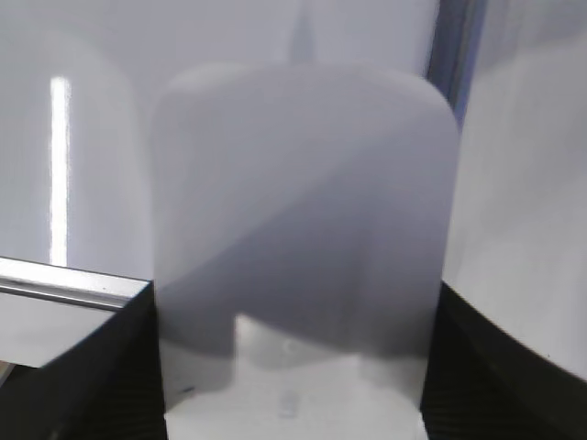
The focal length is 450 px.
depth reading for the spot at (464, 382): 9 cm
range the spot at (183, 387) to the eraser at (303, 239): 5 cm
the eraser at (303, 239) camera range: 10 cm
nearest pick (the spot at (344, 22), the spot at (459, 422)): The spot at (459, 422)
